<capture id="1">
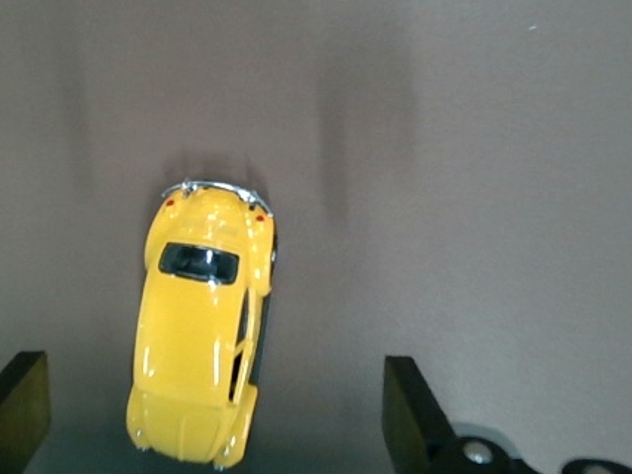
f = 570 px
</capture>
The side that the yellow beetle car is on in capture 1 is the left.
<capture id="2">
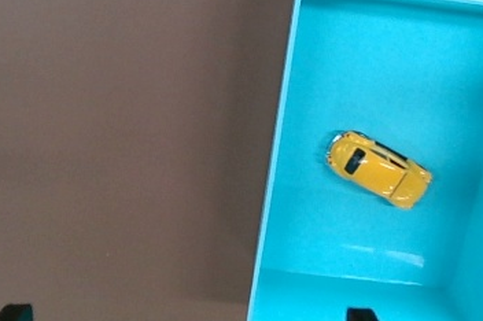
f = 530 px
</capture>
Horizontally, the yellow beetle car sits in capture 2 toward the right.
